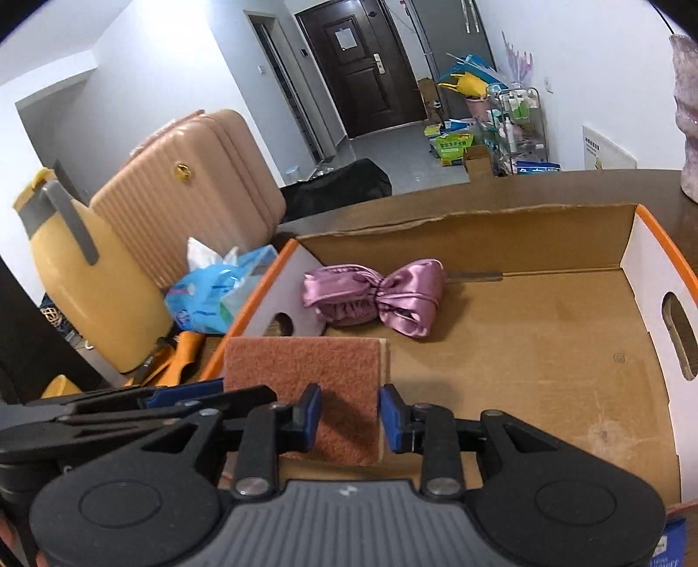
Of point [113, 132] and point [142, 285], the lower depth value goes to point [142, 285].
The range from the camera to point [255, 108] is 2213 mm.
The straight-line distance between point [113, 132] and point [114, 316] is 3397 mm.
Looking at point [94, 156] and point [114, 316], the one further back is point [94, 156].
